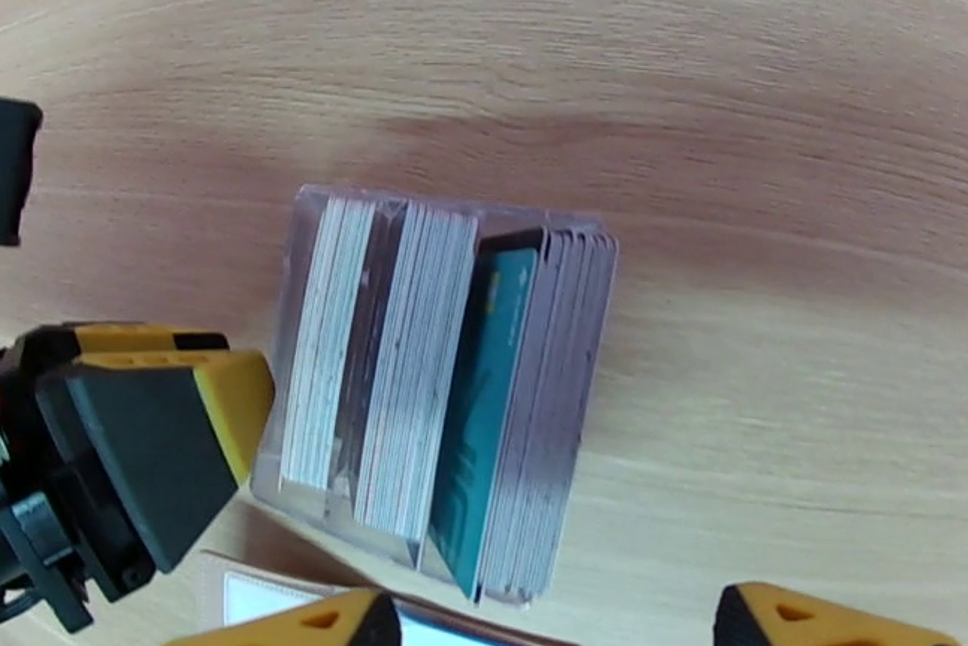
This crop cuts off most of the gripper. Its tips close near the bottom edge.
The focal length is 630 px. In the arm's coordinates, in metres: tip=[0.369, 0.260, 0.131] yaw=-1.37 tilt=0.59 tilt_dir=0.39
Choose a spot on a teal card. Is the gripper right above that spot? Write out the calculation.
Teal card: at (478, 414)
Going straight down, the gripper lands at: (604, 484)
Offset right in the picture ≈ -0.027 m
Offset up in the picture ≈ 0.029 m
Picture right, in the arm's axes = (cos(yaw), sin(yaw)) = (cos(-1.37), sin(-1.37)) = (0.199, -0.980)
Picture up, in the arm's axes = (-sin(yaw), cos(yaw)) = (0.980, 0.199)
Move = offset right × picture right + offset up × picture up = -0.027 × (0.199, -0.980) + 0.029 × (0.980, 0.199) = (0.023, 0.032) m
Goal = tip + move = (0.369, 0.260) + (0.023, 0.032) = (0.392, 0.292) m
Distance to move = √(0.023² + 0.032²) = 0.039 m
Lined up (within 0.02 m)? 0.039 ≥ 0.02, so no
